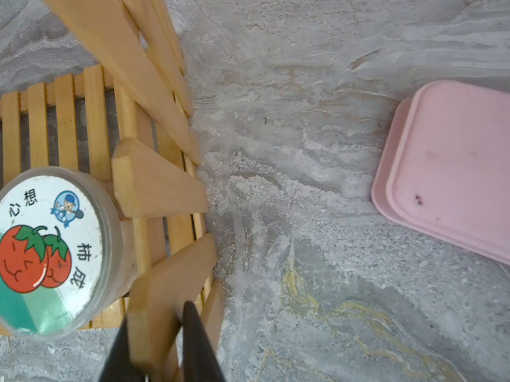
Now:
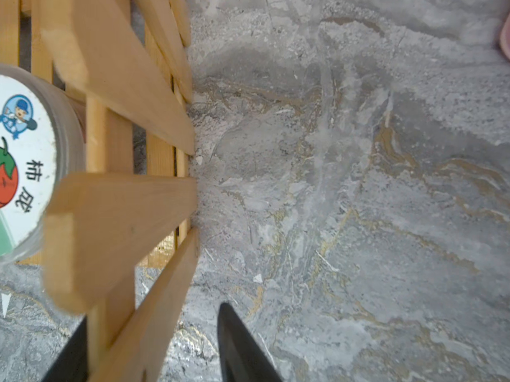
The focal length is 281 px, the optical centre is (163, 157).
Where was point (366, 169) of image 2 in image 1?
[278, 310]
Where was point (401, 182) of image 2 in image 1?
[308, 323]
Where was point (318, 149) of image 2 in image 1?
[237, 290]
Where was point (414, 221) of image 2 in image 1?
[323, 360]
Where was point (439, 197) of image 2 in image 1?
[341, 337]
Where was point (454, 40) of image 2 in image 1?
[337, 193]
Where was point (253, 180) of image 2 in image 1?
hidden
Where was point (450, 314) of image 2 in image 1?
out of view
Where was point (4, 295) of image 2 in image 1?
out of view
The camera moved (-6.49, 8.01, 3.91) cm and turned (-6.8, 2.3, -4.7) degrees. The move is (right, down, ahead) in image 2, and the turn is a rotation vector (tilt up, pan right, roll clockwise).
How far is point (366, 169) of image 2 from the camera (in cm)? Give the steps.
Match in image 1: (278, 310)
Lens distortion: small, but non-square pixels can throw off triangulation
Depth by eye ≈ 18.5 cm
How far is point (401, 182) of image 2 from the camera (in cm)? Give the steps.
Match in image 1: (308, 323)
Lens distortion: small, but non-square pixels can throw off triangulation
Depth by eye ≈ 18.0 cm
